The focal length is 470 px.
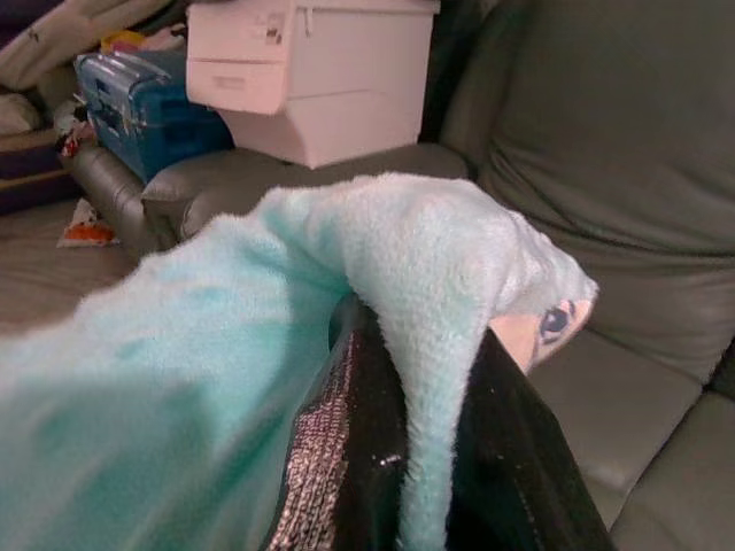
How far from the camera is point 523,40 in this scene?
3.008ft

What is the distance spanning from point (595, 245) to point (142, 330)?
832 mm

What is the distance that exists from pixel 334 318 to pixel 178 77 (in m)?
1.154

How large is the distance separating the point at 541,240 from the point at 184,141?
1.109m

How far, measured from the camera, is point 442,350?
63 millimetres

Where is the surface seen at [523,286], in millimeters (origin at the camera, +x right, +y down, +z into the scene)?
(31, 4, 97)

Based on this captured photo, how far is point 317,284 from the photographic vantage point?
11.6 centimetres

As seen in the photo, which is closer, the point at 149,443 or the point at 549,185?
the point at 149,443

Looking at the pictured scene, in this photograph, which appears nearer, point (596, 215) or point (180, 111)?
point (596, 215)

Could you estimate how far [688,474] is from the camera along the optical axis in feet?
1.987

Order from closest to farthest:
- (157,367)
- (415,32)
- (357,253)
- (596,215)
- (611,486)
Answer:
(357,253)
(157,367)
(611,486)
(596,215)
(415,32)

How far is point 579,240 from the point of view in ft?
2.736

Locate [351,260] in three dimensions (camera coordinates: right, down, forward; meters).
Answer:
(-0.004, -0.002, 0.087)

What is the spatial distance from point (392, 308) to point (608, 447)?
677mm

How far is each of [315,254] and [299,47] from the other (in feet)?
2.602

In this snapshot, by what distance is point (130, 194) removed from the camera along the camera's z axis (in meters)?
1.228

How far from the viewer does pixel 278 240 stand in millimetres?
122

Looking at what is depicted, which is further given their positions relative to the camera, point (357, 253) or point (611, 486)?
point (611, 486)

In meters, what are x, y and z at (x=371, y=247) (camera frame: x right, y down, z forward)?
(0.000, -0.004, 0.079)

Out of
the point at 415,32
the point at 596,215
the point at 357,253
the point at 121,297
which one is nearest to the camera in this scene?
the point at 357,253

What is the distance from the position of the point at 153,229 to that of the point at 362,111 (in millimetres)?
555

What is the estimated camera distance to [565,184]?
840mm

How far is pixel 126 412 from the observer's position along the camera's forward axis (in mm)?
105
